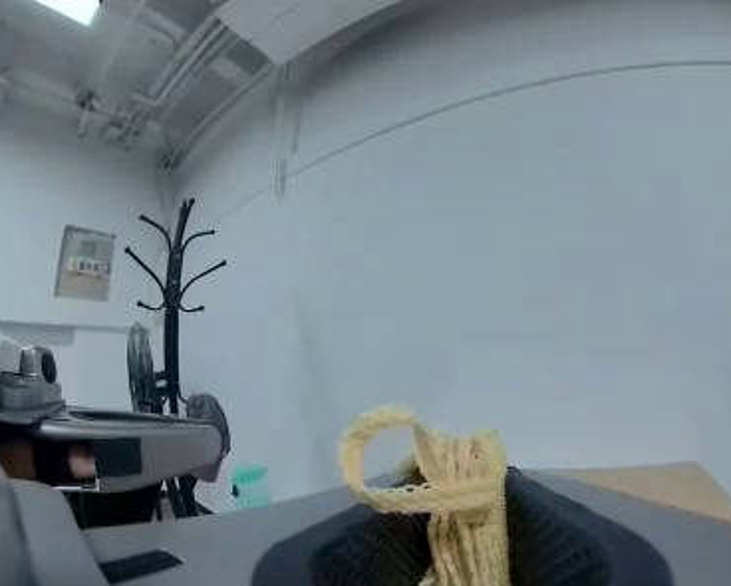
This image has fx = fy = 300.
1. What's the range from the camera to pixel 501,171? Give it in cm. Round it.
I'd estimate 101 cm.
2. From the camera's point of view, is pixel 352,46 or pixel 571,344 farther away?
That's pixel 352,46.
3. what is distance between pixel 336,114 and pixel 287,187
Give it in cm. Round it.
Around 51 cm.
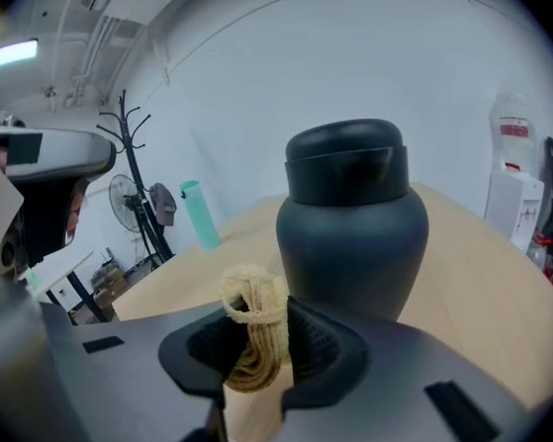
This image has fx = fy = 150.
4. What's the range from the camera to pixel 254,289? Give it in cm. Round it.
I'd estimate 9 cm.
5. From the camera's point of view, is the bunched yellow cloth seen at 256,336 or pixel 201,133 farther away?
That's pixel 201,133.
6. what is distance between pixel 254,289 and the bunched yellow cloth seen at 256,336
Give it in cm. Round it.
Around 3 cm.
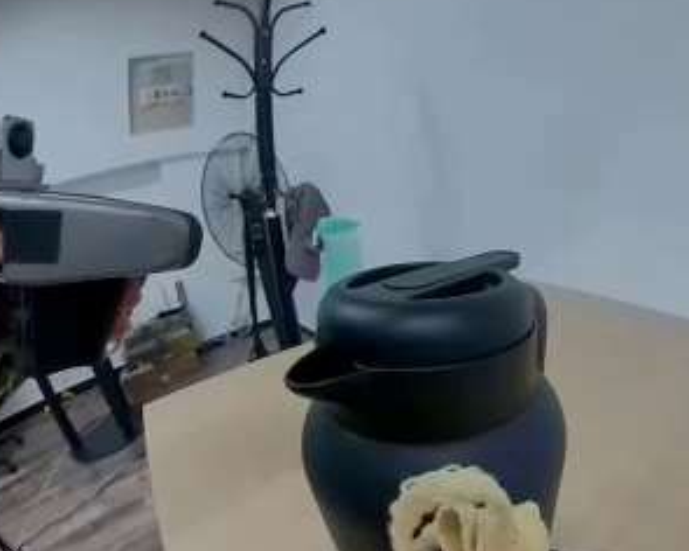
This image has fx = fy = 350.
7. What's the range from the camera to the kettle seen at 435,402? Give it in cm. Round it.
I'd estimate 11 cm.
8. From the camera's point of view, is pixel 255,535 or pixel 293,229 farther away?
That's pixel 293,229.
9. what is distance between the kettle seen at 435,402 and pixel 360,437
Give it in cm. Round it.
Around 4 cm.
